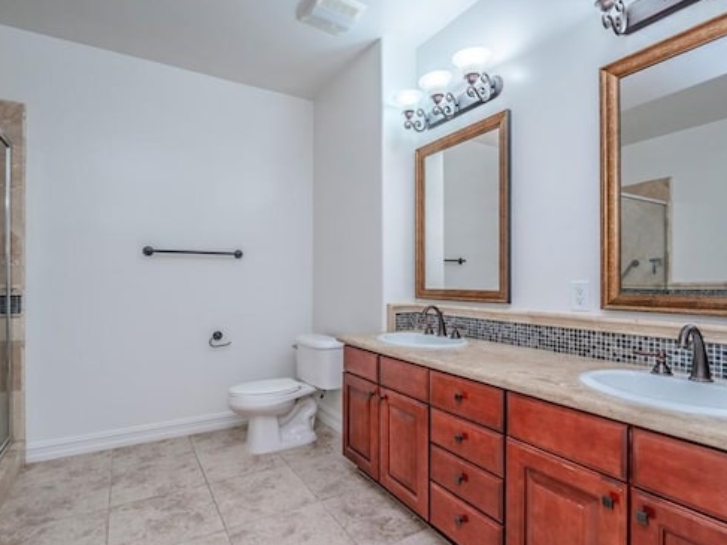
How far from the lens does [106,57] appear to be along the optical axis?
2625 millimetres

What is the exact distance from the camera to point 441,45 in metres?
2.40

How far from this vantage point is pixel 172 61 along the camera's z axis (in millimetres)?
2754

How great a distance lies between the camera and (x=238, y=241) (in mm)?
3004

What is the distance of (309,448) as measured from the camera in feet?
8.34

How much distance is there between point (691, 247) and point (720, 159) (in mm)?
282

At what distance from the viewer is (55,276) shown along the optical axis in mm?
2447

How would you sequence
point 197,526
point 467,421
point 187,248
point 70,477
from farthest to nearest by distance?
point 187,248
point 70,477
point 197,526
point 467,421

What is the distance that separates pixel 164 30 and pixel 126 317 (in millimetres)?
1741

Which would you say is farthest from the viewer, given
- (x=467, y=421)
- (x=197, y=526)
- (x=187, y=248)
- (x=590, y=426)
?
(x=187, y=248)

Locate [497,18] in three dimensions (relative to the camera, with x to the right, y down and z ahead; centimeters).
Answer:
(65, -123, 204)

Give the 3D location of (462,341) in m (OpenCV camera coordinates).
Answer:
(0.49, 0.34, 2.01)

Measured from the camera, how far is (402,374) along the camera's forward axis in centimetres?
175

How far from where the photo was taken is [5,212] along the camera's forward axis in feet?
7.60

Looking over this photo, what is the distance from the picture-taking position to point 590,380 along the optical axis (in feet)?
4.01

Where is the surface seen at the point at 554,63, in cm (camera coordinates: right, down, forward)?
(81, -88, 177)

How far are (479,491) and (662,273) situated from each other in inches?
38.4

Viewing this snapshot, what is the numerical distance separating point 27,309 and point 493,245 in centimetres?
264

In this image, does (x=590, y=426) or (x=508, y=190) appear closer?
(x=590, y=426)

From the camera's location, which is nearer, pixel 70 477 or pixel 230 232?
pixel 70 477

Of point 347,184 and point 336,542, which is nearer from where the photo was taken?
point 336,542

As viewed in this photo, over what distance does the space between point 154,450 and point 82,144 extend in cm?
194

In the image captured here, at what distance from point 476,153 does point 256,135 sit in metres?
1.72
